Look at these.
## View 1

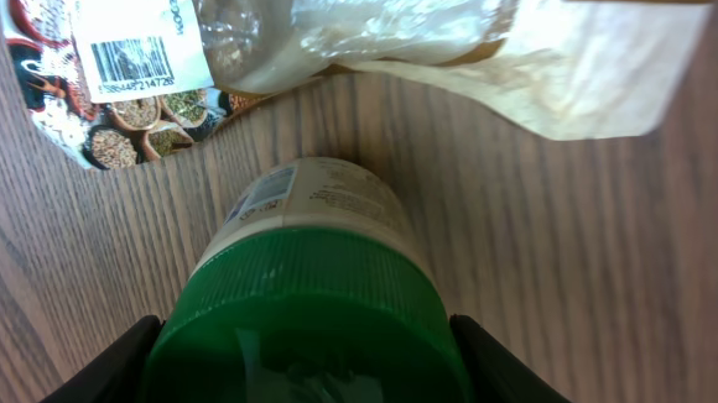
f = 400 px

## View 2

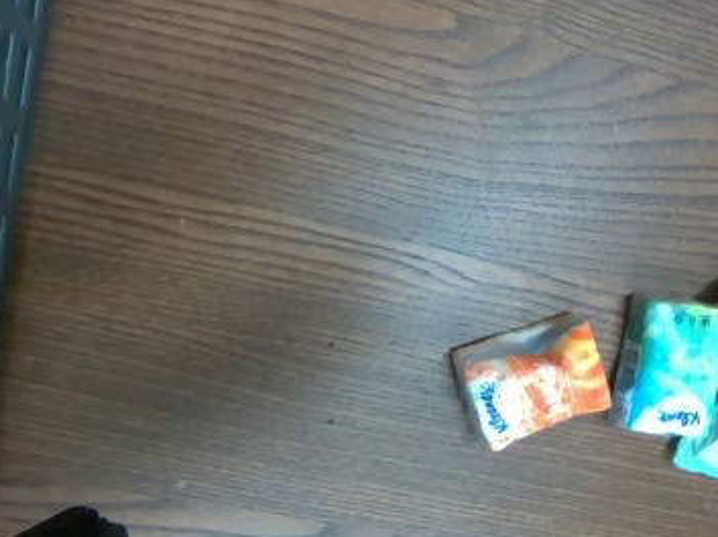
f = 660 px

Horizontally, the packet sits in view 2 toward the right.
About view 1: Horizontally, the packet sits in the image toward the right.
